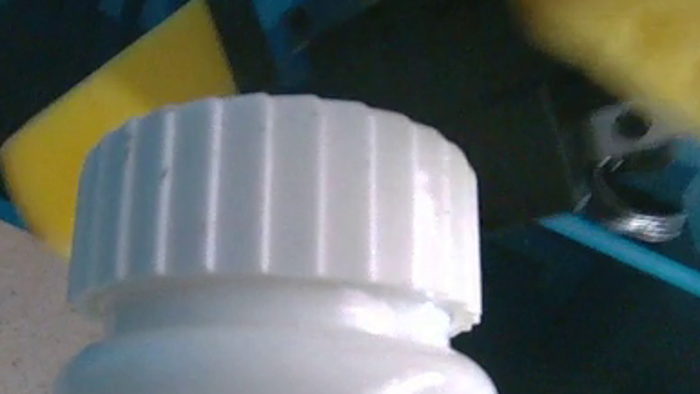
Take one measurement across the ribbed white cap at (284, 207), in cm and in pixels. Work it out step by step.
True size ≈ 3.7 cm
Endpoints: (78, 196), (478, 219)
Size in pixels = √((478 − 78)² + (219 − 196)²) = 401 px
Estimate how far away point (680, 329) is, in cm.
63.6
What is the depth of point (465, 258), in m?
0.062
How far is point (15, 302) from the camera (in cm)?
57.9
